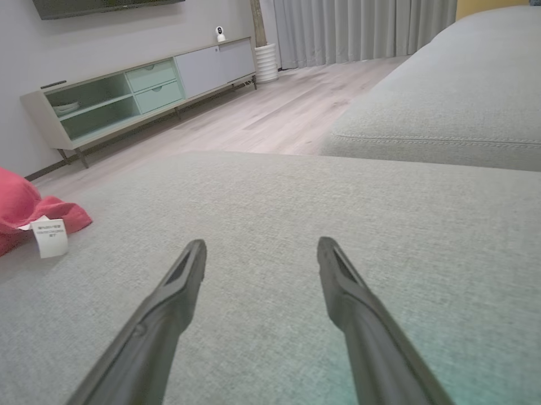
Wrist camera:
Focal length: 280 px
farther from camera: the point at <344, 239> or the point at <96, 79>? Reply in plain English.
Answer:
Looks like the point at <96, 79>.
Of the point at <340, 48> and the point at <446, 59>, which is a longer way from the camera? Reply in plain English.
Answer:
The farther one is the point at <340, 48>.
Let me know the depth of the point at <146, 262>. Give it in millimeters. Reply in plain English.
Answer:
I'd say 199 mm.
Which is farther out, the point at <269, 63> or the point at <318, 367>? Reply in plain English.
Answer:
The point at <269, 63> sits farther back.
What is the true 3D distance from the point at <96, 79> to the point at <446, 59> in millimeters? Reply in plain English.
Answer:
They're about 1908 mm apart.
In the actual world, the point at <146, 262> is how far from the point at <340, 48> in millimeters? Reply in plain English.
Answer:
Just about 3854 mm.
